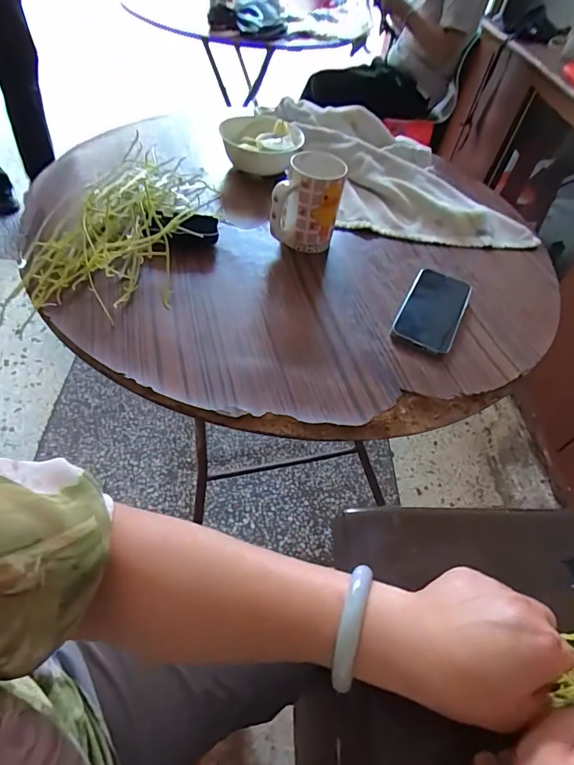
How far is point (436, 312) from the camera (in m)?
0.585
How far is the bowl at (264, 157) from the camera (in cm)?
77.7
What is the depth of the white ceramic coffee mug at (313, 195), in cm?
62.5
